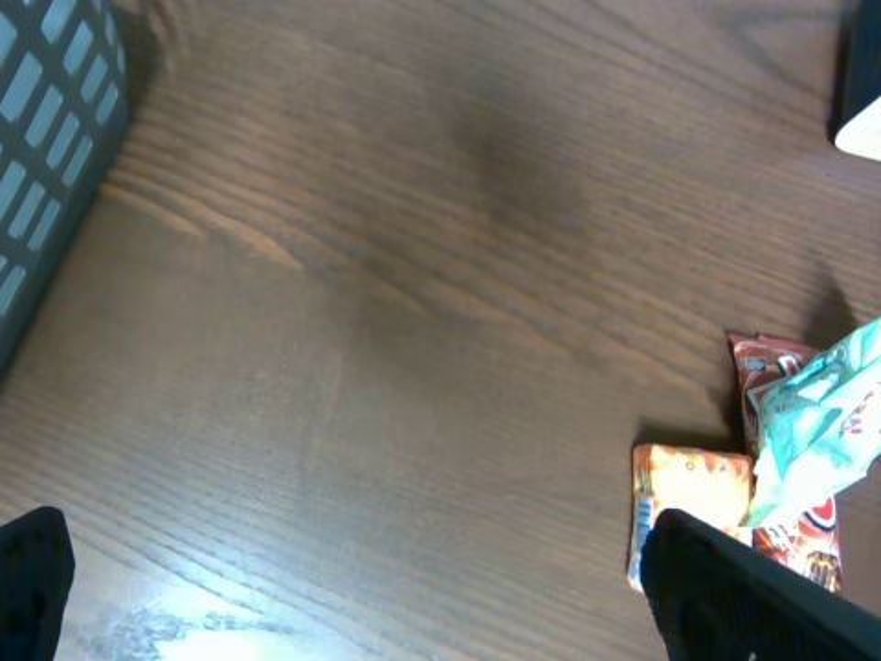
Prompt: Quick sanity check: is the pale green packet closer than 10 centimetres to the end effector tips?
Response: No

